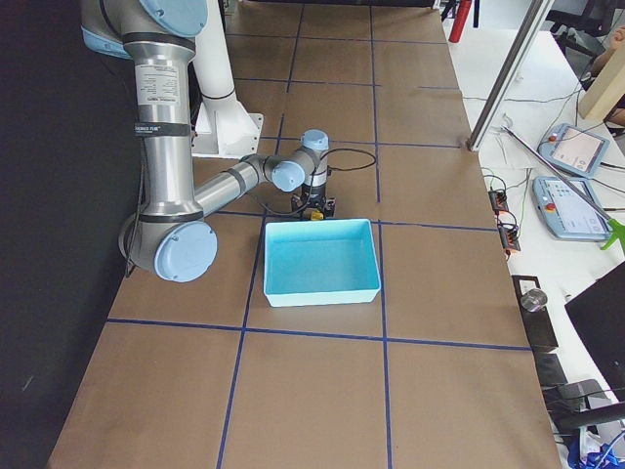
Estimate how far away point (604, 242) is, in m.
1.300
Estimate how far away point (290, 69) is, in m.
1.772
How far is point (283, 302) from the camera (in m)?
1.041
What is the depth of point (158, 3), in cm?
53.7
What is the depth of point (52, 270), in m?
0.937
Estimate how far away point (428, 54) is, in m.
1.861
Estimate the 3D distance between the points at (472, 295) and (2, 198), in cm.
120.2
